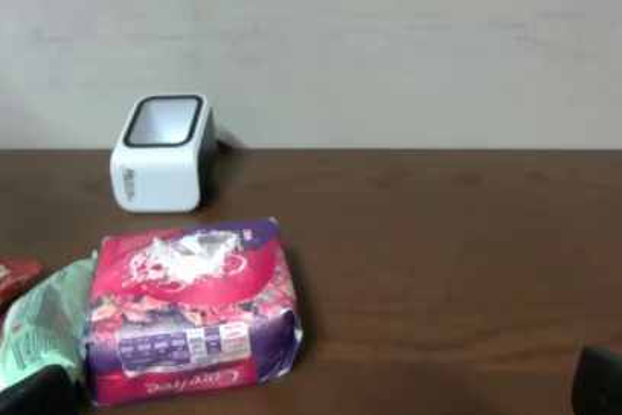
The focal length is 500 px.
the pink-and-purple packet near column 192, row 330 width (real):
12.0 centimetres
